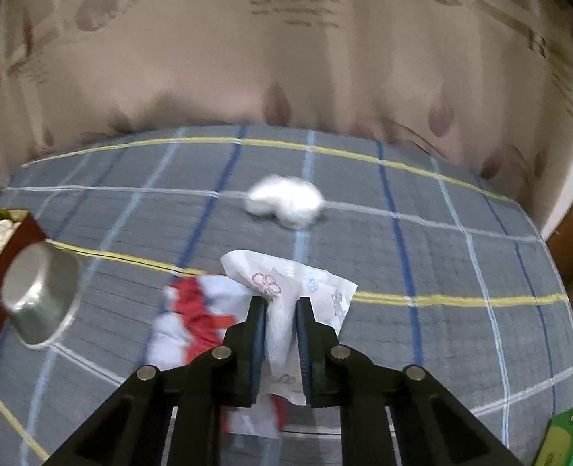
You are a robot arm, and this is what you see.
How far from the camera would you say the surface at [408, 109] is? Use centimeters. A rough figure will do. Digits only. 32
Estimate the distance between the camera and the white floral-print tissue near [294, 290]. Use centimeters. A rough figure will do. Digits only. 13
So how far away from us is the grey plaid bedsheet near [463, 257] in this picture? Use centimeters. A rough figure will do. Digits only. 23
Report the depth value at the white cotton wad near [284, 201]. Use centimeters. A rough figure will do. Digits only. 23
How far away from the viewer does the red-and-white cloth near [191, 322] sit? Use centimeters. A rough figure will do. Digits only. 15
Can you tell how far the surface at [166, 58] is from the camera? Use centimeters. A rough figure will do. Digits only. 27
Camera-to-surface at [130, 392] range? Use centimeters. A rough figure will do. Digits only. 5
